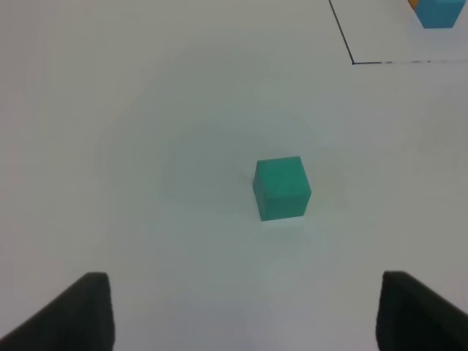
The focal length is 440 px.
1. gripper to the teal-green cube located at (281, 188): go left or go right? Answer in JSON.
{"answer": "right"}
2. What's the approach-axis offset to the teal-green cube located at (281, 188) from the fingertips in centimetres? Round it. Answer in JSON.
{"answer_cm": 24}
